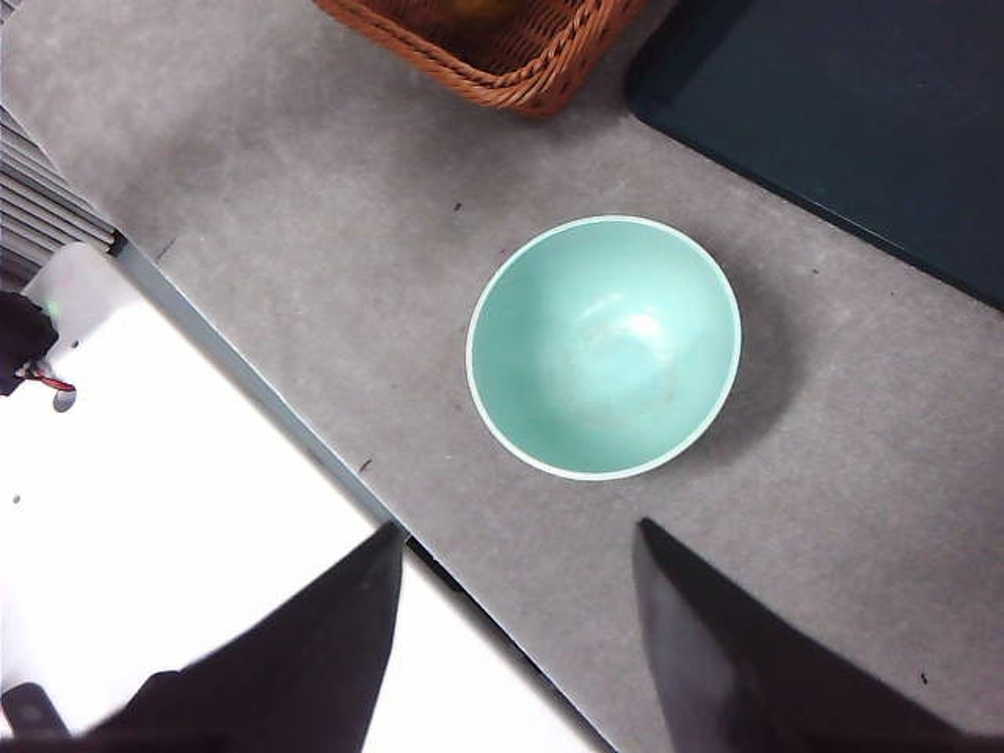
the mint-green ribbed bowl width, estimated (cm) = 12.1
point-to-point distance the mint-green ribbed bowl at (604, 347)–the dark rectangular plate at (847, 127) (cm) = 16.1
